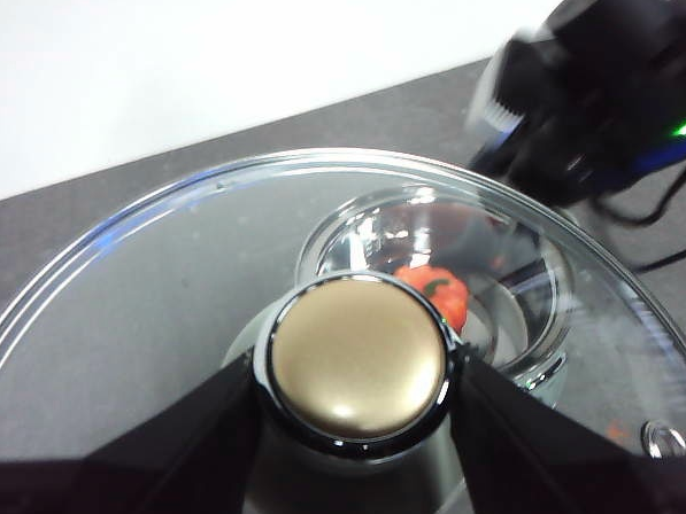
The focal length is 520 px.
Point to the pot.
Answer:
(325, 248)

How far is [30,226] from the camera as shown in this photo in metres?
0.75

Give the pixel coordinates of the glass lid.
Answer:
(152,300)

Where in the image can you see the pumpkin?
[436,294]

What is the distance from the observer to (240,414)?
105 millimetres

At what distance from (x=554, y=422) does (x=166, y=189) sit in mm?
160

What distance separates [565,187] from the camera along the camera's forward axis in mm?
309

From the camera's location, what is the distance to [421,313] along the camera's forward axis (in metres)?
0.11

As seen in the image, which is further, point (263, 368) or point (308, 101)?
point (308, 101)

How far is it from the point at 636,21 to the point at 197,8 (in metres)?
0.63

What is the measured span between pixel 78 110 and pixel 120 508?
809mm

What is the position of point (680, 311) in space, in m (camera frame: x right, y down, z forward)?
(0.362, 0.059, 0.555)

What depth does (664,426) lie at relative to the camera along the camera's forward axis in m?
0.17

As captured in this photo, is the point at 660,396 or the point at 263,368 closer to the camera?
the point at 263,368

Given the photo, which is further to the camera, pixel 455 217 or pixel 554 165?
pixel 554 165

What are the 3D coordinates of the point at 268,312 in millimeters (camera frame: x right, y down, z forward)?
(-24, 18, 169)

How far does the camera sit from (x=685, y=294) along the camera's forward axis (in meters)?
0.57

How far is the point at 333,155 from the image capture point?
209 millimetres

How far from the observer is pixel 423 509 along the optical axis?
119 millimetres

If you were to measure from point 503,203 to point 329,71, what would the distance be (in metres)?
0.72
